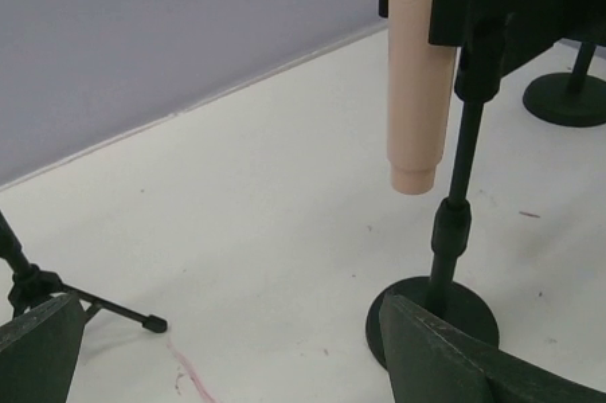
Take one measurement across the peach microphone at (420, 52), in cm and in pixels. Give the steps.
Actual size ≈ 3.1 cm
Endpoints: (389, 52), (456, 54)
Apparent size = √((456 − 389)² + (54 − 52)²) = 67 px
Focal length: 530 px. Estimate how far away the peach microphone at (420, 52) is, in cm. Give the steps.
Depth = focal length × actual size / apparent size = 530 × 3.1 / 67 = 24.5 cm
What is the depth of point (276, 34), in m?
0.802
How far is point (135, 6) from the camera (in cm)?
66.3
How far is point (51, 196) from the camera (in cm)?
66.0
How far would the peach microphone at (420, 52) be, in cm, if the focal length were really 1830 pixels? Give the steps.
Depth = focal length × actual size / apparent size = 1830 × 3.1 / 67 = 84.7 cm
